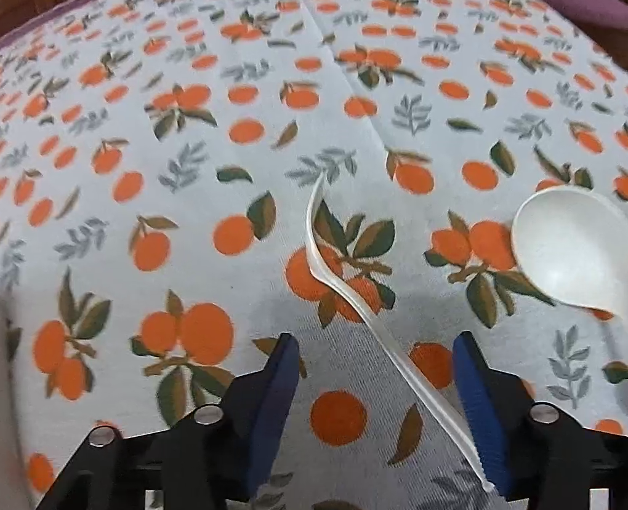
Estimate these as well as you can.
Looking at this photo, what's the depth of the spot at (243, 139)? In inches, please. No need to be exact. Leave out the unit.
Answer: 8
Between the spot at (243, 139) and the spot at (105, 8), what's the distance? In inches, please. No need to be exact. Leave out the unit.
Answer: 15
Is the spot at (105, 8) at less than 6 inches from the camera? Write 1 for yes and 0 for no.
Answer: 0
